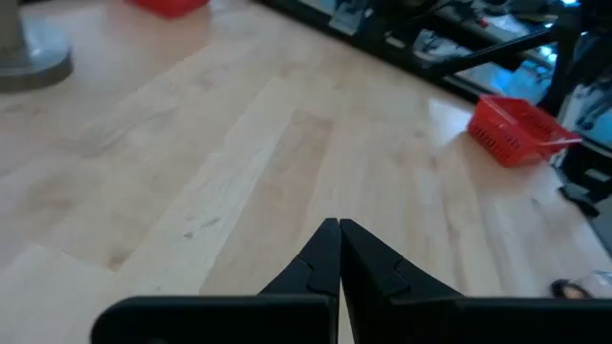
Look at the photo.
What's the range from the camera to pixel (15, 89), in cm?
Around 23.6 cm.
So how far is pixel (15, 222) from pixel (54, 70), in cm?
The distance is about 14.4 cm.
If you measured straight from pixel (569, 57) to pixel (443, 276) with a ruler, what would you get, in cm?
51.6 cm or so.
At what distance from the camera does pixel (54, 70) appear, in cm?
Close to 25.2 cm.
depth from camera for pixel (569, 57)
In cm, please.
52.6 cm.
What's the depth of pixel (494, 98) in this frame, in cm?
48.8 cm, roughly.
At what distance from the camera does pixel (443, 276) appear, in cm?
The depth is 25.8 cm.
